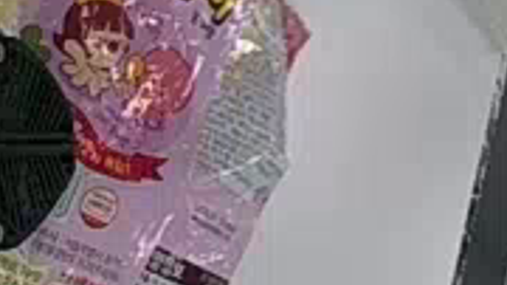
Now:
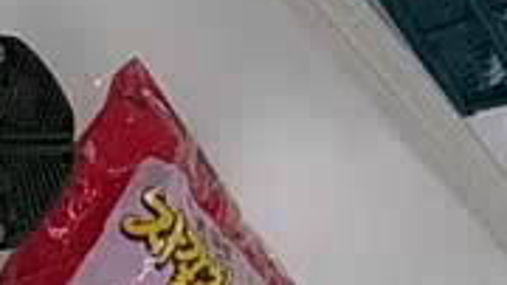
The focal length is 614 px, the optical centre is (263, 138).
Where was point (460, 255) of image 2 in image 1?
[439, 31]
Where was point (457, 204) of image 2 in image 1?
out of view
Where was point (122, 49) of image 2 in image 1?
out of view
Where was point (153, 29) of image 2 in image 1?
out of view
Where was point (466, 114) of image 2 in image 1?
out of view
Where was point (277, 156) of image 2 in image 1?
out of view
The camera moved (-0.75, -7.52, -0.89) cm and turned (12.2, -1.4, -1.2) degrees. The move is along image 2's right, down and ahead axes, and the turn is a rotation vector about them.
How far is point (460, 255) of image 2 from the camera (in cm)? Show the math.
In image 1: (439, 31)
Lens distortion: small
Without the rotation = (439, 31) rotated by (-12.2, 1.4, 1.2) degrees = (454, 166)
Disparity in y = 166 - 255 = -89 px
Pixels from centre = 166 - 138 = 28 px
Depth = (focal length · move down - pixels from centre · move ahead) / disparity = (614 · (-7.52) - 28 · (-0.89)) / (-89) = (-4617.28 - (-24.92)) / (-89) = -4592.36 / (-89) = 51.6 cm
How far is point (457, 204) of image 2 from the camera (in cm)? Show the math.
In image 1: out of view, so can't triangulate
Estimated depth ≈ 52.4 cm
